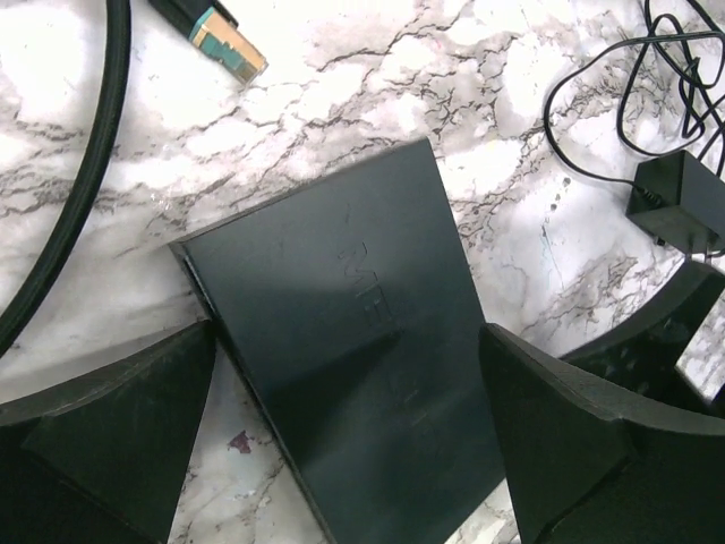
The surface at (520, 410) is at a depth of 11.0 centimetres.
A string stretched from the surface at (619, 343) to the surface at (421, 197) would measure 12.0 centimetres.
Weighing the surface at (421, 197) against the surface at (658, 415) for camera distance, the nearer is the surface at (658, 415).
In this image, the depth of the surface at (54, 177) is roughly 12.7 centimetres.
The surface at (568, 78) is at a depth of 25.1 centimetres.
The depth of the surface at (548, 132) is 24.8 centimetres.
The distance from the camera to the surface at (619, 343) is 20.6 centimetres.
